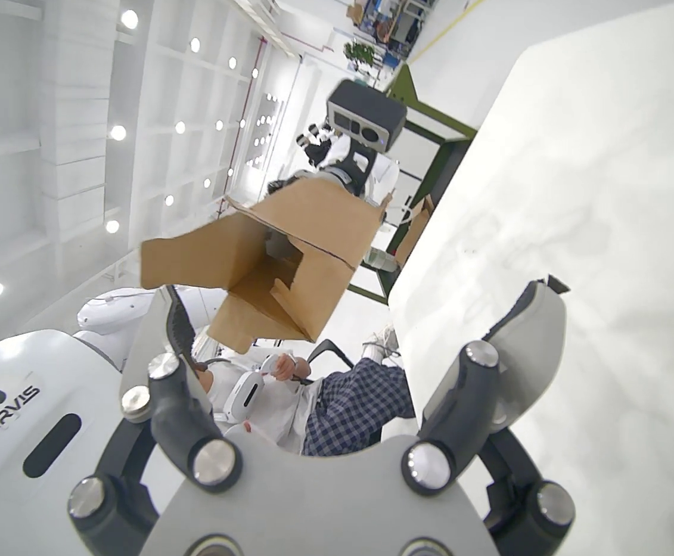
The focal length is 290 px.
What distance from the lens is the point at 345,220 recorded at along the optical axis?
211mm

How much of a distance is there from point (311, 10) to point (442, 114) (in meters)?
5.65

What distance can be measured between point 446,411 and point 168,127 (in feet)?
19.50

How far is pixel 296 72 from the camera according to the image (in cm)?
565.2

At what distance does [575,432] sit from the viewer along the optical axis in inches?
9.10

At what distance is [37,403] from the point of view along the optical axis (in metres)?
0.27

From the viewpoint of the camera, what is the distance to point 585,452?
218 mm

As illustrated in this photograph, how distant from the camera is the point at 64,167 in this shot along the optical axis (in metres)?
3.43

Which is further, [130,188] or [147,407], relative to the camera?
[130,188]

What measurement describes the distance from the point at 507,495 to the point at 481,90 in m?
2.53

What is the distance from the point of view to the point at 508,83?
19.81 inches

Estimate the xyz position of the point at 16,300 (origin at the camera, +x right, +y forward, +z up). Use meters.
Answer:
(-4.176, 3.341, -0.305)

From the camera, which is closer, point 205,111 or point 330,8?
point 330,8

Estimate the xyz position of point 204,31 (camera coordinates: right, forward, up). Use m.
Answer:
(-2.228, 4.335, 4.110)

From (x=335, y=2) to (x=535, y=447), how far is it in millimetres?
6373

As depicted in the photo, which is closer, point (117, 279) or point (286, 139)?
point (117, 279)

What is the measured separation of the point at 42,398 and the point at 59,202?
4881 mm

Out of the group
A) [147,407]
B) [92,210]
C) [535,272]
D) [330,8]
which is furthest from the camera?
[330,8]

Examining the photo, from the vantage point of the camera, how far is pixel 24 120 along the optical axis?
2.88 m

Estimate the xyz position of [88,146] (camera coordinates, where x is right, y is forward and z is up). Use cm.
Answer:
(-345.5, 362.2, 181.8)

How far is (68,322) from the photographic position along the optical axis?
4.04 m

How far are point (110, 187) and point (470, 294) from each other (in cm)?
559.0

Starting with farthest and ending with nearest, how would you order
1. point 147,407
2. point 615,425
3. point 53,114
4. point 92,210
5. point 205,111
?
point 205,111 → point 92,210 → point 53,114 → point 615,425 → point 147,407
